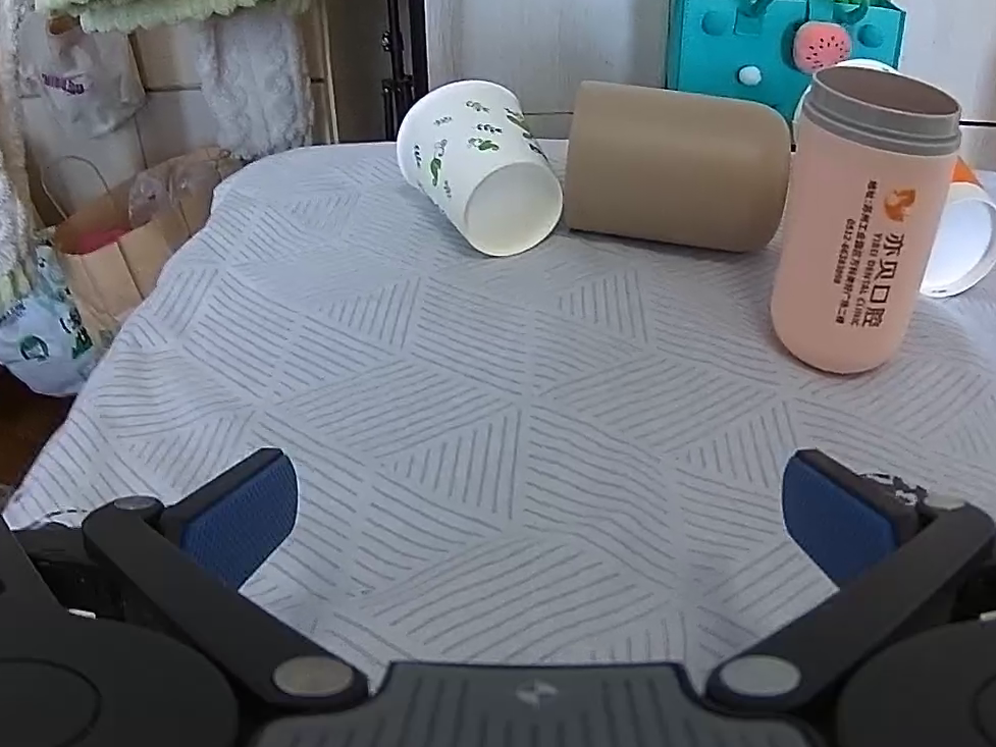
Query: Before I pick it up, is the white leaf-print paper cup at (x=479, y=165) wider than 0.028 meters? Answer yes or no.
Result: yes
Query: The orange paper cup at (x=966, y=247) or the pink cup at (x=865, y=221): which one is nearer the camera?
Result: That would be the pink cup.
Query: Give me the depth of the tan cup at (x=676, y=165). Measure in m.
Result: About 0.340 meters from the camera.
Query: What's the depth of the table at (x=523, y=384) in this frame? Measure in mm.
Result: The camera is 282 millimeters from the table at (x=523, y=384).
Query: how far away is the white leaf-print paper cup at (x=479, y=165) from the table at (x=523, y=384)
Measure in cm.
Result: Estimated: 11.1 centimeters.
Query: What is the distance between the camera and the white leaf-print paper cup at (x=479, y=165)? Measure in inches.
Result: That's 13.5 inches.
